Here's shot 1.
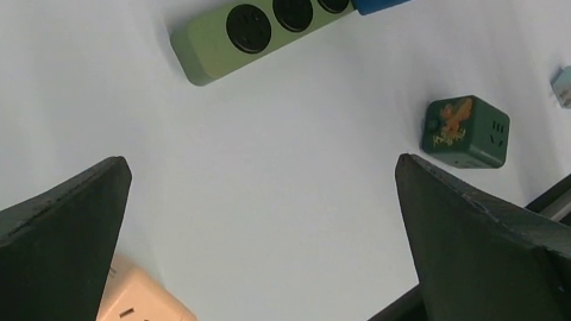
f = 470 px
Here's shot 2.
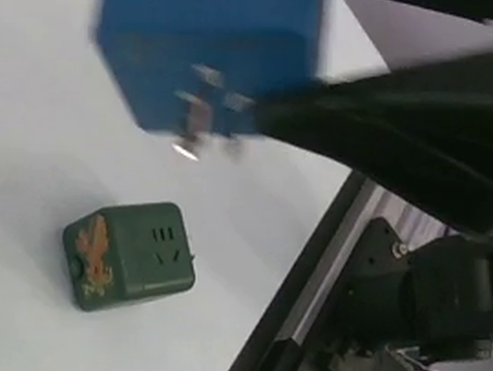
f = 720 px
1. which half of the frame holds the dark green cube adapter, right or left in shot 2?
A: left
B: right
A
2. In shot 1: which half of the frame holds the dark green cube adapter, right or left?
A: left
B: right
B
